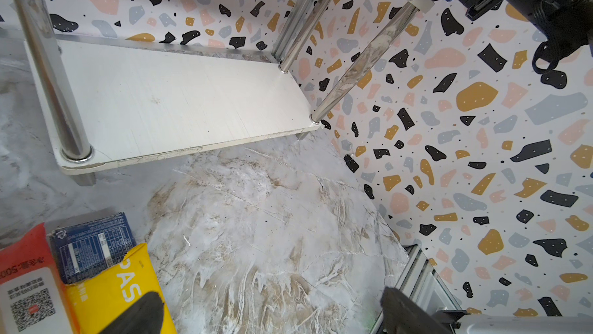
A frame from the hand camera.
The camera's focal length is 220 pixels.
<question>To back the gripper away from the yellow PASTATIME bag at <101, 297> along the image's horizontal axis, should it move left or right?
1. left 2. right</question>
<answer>2</answer>
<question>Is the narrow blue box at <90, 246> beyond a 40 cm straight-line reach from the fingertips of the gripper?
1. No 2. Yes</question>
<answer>1</answer>
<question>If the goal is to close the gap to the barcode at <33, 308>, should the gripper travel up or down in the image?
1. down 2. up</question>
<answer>1</answer>
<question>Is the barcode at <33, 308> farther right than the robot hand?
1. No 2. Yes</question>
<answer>1</answer>
